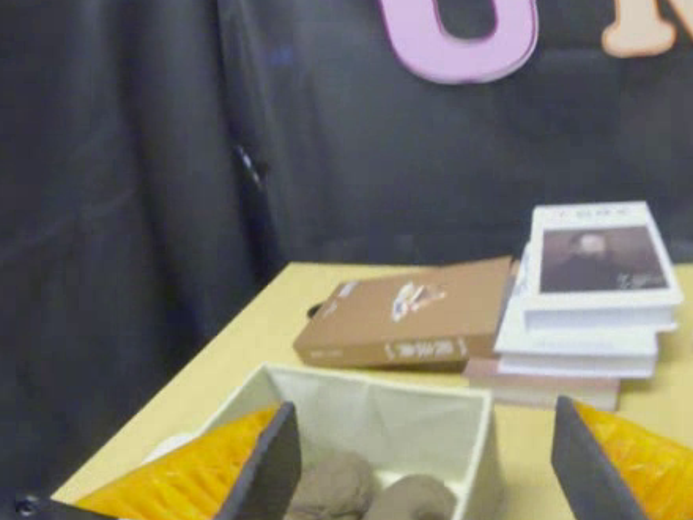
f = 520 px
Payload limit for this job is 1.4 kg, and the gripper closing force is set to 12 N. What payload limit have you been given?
1.4 kg
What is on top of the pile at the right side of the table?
It is a white book with a dark picture on its cover.
How far back from the lens is pixel (117, 256)? Give it in cm.
Roughly 84 cm
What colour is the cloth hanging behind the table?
The cloth is black.
Compare the depth of the brown book seen at (405, 317) and pixel (164, 98); which is closer to the camera?
The brown book seen at (405, 317)
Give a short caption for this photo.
Gripper above a table with books and a bin
